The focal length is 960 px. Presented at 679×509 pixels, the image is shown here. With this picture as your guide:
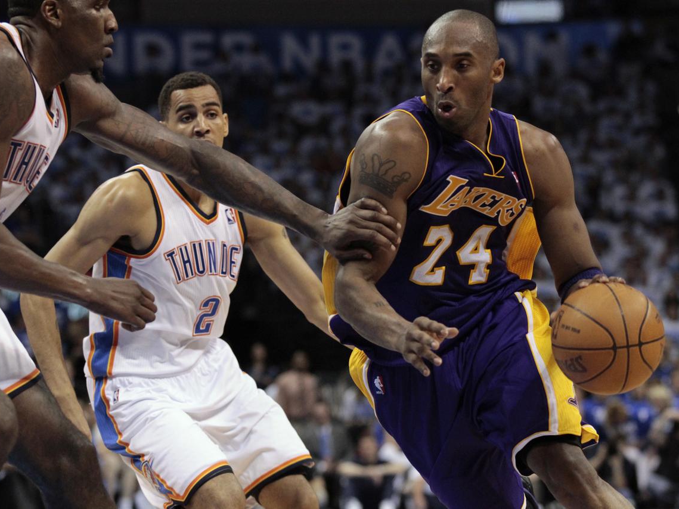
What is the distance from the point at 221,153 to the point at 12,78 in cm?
113

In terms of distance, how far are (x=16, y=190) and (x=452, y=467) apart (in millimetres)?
2214

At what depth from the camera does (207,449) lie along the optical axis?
4275mm

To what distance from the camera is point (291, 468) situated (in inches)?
180

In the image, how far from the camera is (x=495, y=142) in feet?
14.1

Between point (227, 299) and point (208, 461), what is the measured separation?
928mm

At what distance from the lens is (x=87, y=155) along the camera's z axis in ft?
54.6

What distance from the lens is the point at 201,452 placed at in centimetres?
425

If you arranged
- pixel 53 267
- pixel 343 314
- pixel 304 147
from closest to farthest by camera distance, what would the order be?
pixel 53 267 → pixel 343 314 → pixel 304 147

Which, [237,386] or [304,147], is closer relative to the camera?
[237,386]

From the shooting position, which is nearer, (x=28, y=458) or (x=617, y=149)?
(x=28, y=458)

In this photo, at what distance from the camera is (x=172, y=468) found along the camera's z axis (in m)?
4.24

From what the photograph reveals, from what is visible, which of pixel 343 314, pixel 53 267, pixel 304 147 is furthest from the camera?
pixel 304 147

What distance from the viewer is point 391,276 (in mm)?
4294

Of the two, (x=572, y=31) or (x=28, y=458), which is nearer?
(x=28, y=458)

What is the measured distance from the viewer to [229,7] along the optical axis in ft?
66.5

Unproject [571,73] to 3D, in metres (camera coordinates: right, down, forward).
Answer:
(4.71, -3.67, 19.48)

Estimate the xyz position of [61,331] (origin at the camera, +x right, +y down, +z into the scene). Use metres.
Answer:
(-3.51, 0.97, 12.09)

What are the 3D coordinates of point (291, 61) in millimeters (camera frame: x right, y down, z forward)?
(-968, -3926, 19464)

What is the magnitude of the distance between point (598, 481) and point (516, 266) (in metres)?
1.05

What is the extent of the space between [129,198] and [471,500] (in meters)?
2.16

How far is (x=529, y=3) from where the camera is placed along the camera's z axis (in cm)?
2288

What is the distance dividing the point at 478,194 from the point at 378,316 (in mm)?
793
